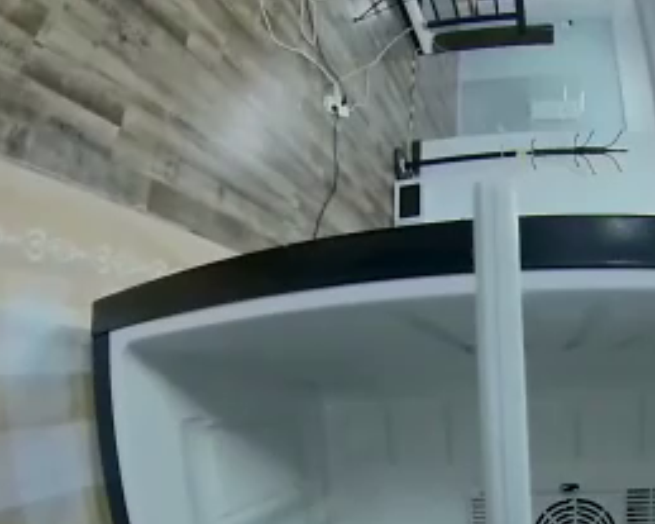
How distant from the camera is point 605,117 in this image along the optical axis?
2854 millimetres

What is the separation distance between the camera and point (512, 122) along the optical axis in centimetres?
330.8

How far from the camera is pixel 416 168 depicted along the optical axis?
342.8cm

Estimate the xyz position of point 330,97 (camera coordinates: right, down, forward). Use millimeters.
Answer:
(-28, -945, 2418)

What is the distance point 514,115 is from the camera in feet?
10.906

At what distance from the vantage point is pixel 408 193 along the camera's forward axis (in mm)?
3179

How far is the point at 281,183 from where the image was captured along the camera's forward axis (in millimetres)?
1954

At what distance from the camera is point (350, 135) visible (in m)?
2.607

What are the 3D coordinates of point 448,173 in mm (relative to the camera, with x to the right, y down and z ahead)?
(949, -776, 3275)

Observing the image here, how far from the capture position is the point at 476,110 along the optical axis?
3.550 meters

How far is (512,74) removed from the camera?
3502 millimetres
